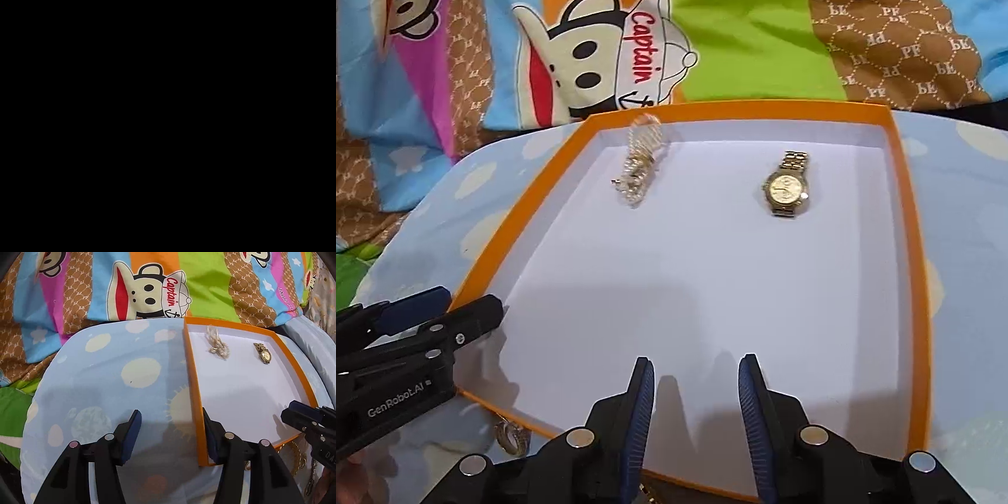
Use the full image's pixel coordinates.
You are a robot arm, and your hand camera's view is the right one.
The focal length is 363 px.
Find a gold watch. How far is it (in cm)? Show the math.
Location: (785, 185)
Endpoints: (763, 184), (807, 184)
Span in the image = 807 − 763 = 44 px
Physical span ≈ 2.3 cm
Depth = focal length × physical span ÷ span in the image = 363 × 2.3 ÷ 44 = 19.0 cm
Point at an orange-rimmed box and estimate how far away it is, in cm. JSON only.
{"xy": [918, 297], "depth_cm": 12.3}
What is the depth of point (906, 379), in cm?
11.6
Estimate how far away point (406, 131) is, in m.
0.392
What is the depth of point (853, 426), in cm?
11.2
